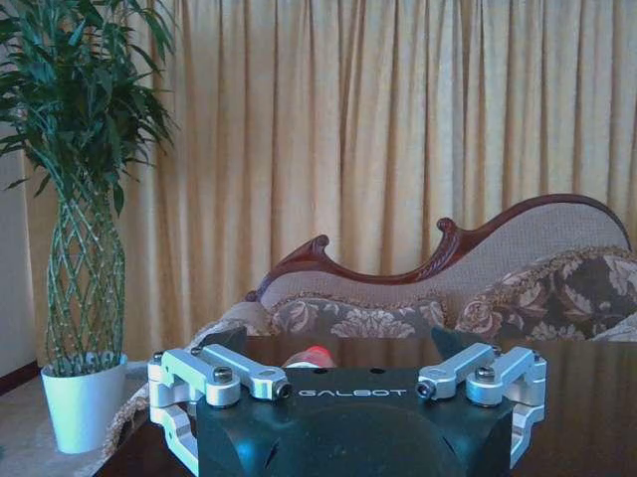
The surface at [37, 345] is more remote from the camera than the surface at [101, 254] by 0.7 meters.
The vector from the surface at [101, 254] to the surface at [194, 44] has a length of 1.3 meters.
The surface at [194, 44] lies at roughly 2.2 meters from the camera.
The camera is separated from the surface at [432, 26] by 2.2 meters.
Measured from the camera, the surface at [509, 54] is 2.2 meters away.
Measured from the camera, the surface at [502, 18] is 2.2 meters away.
